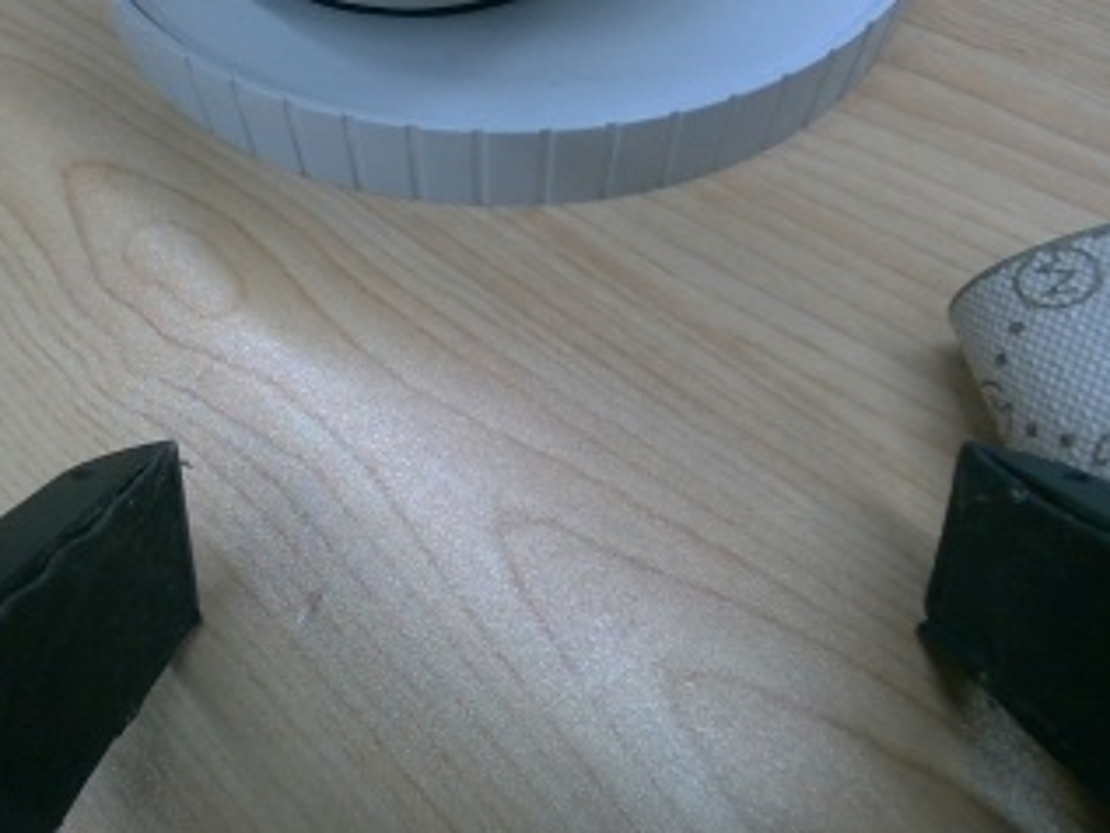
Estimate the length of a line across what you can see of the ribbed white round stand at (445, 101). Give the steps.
Actual span ≈ 11.6 cm
Opposite edges: (173, 101), (835, 101)
Span in pixels = 835 − 173 = 662 px
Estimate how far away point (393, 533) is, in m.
0.101
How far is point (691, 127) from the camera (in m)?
0.119
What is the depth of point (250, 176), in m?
0.130
